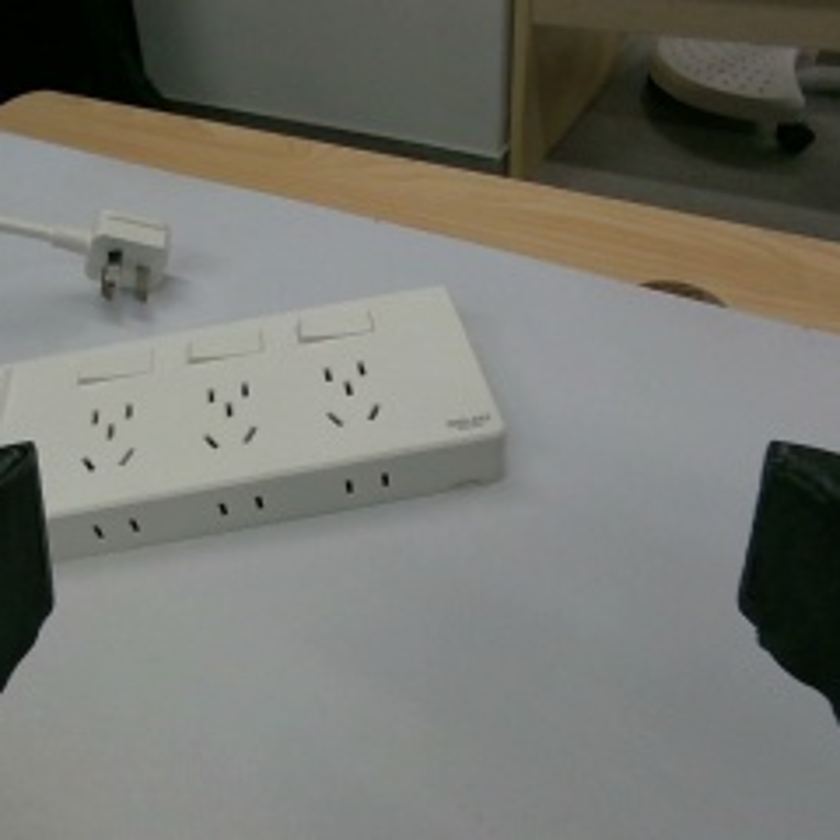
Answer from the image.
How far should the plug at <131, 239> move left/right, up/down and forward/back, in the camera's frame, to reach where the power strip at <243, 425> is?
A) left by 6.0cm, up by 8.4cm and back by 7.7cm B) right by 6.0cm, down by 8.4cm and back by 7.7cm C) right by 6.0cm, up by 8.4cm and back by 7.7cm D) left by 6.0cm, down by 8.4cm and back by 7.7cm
B) right by 6.0cm, down by 8.4cm and back by 7.7cm
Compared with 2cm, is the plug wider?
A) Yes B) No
A) Yes
